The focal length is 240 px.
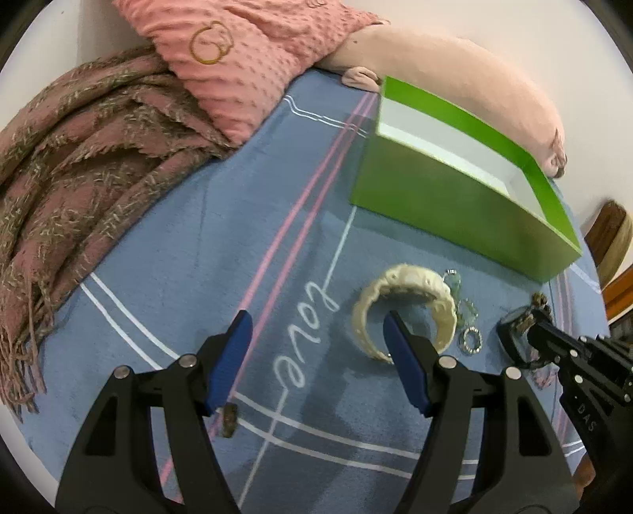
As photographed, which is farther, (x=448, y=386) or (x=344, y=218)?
(x=344, y=218)

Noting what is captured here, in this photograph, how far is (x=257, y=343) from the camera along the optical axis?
0.13m

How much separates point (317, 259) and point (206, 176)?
0.13 meters

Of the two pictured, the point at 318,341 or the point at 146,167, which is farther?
the point at 146,167

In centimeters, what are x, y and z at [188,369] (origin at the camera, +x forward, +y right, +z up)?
(6.7, -4.3, -4.0)

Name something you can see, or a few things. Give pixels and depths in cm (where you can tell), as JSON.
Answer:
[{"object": "pink pillow", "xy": [253, 59], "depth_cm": 19.6}, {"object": "black watch", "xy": [510, 336], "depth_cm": 14.3}, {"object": "cream watch", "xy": [415, 276], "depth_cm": 13.2}, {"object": "brown fringed scarf", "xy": [79, 157]}]

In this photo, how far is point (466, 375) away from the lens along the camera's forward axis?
2.51 inches

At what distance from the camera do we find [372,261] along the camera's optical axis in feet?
0.59

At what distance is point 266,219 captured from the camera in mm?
182

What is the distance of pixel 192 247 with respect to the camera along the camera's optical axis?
6.22 inches

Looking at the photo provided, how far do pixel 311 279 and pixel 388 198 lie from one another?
91mm

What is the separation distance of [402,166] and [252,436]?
0.20 metres

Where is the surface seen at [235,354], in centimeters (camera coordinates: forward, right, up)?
(9.1, -3.4, -4.3)

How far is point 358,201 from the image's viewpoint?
0.20 m

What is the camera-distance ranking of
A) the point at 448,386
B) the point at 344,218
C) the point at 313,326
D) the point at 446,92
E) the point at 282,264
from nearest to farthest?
the point at 448,386, the point at 313,326, the point at 282,264, the point at 344,218, the point at 446,92

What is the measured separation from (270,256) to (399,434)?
5.80 inches

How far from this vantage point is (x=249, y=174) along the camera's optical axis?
0.21 m

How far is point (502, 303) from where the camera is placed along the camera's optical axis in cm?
17.9
